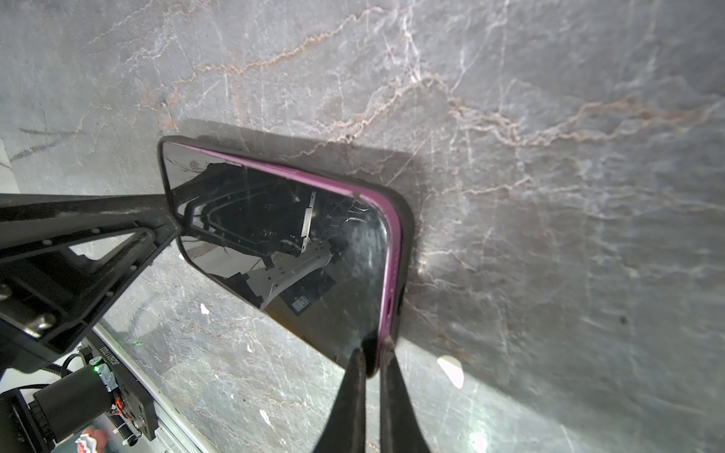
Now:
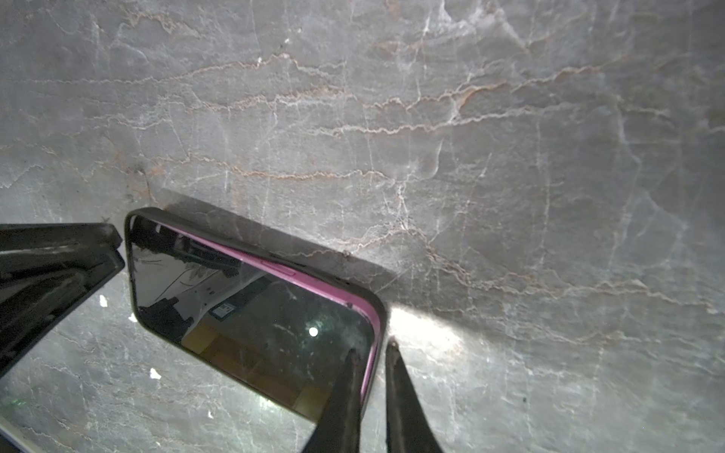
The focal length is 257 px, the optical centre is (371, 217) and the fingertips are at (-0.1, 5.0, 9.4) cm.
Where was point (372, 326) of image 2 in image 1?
[385, 220]
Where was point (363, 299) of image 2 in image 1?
[374, 191]
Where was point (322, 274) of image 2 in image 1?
[326, 172]
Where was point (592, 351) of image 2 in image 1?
out of view
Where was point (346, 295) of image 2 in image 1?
[353, 187]
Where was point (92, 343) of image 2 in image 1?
[161, 283]
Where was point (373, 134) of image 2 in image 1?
out of view
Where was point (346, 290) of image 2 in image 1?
[353, 184]
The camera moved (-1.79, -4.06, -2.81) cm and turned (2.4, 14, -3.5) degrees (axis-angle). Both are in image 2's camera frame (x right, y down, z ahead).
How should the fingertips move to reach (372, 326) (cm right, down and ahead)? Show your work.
In image 1: (385, 220)
Lens distortion: small
Corrected for the turn = (385, 220) rotated by (-2.4, -14, 3.5) degrees = (321, 230)
Parallax in y = 230 - 326 = -96 px
Pixels from centre = 230 - 217 = 13 px
Depth = (focal length * move down - pixels from centre * move ahead) / parallax = (257 * (-4.06) - 13 * (-2.81)) / (-96) = (-1043.42 - (-36.53)) / (-96) = -1006.89 / (-96) = 10.5 cm
Right of the camera: about 0.0 cm
Down from the camera: about 4.1 cm
Offset = (right, down, depth) - fingertips = (0.0, 4.1, 10.5) - (-0.1, 5.0, 9.4) = (0.1, -0.9, 1.1) cm
Between the fingers? maybe
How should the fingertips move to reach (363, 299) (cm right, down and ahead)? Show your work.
In image 1: (374, 191)
Lens distortion: small
Corrected for the turn = (374, 191) rotated by (-2.4, -14, 3.5) degrees = (312, 200)
Parallax in y = 200 - 299 = -99 px
Pixels from centre = 200 - 217 = -17 px
Depth = (focal length * move down - pixels from centre * move ahead) / parallax = (257 * (-4.06) - (-17) * (-2.81)) / (-99) = (-1043.42 - 47.77) / (-99) = -1091.19 / (-99) = 11.0 cm
Right of the camera: about -0.4 cm
Down from the camera: about 3.3 cm
Offset = (right, down, depth) - fingertips = (-0.4, 3.3, 11.0) - (-0.1, 5.0, 9.4) = (-0.3, -1.7, 1.6) cm
Between the fingers? no
